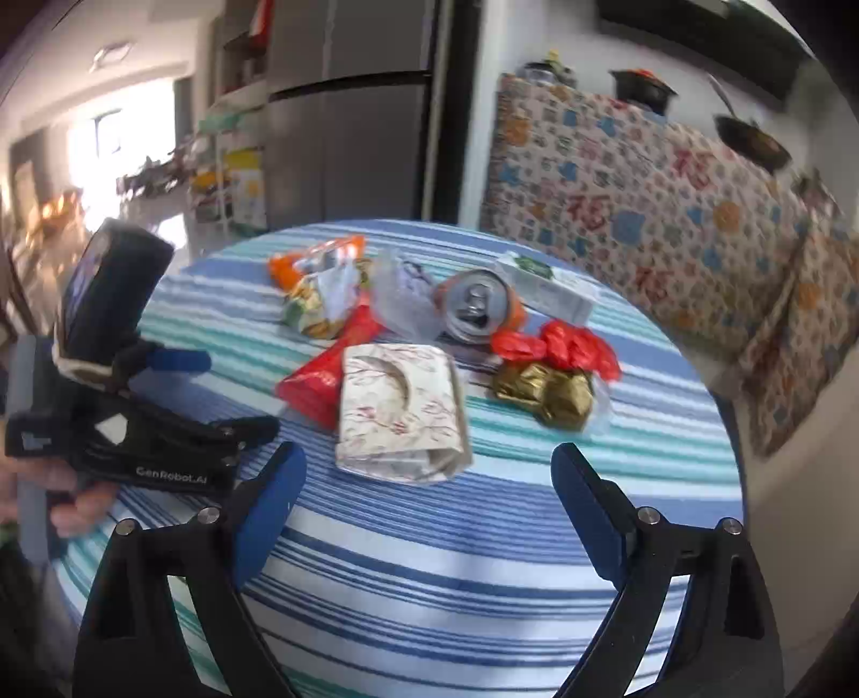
1. Could you tell me whether the knotted gold foil wrapper at (559, 398) would fit into a gap 0.09 meters wide? Reply YES or NO.
YES
